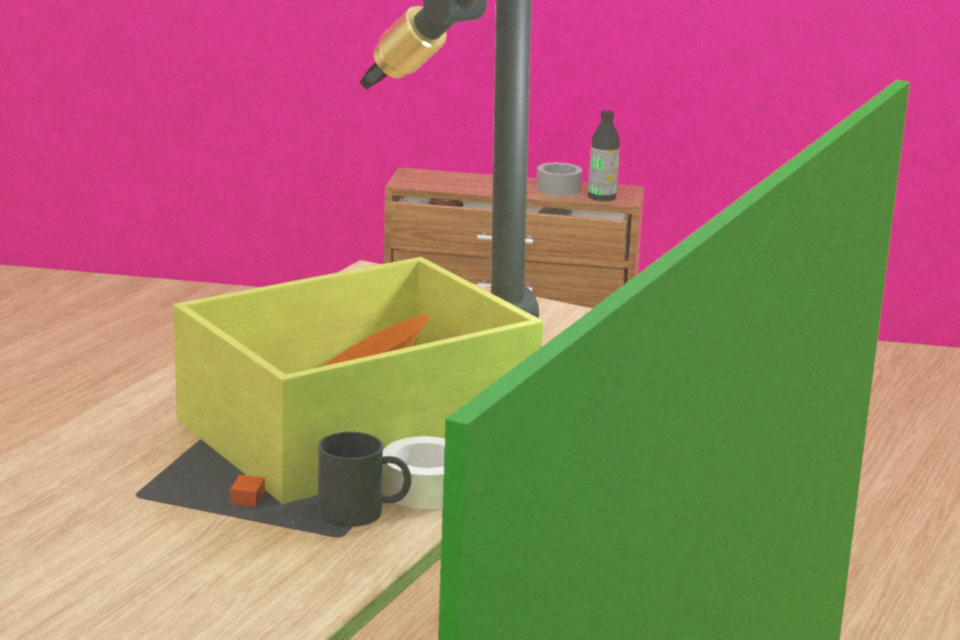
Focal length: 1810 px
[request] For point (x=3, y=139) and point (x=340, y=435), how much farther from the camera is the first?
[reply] About 3.00 meters
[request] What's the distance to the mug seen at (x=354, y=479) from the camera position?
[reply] About 2.20 meters
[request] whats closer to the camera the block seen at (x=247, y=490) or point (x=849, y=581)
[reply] The block seen at (x=247, y=490)
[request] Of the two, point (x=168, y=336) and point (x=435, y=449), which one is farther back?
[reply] Point (x=168, y=336)
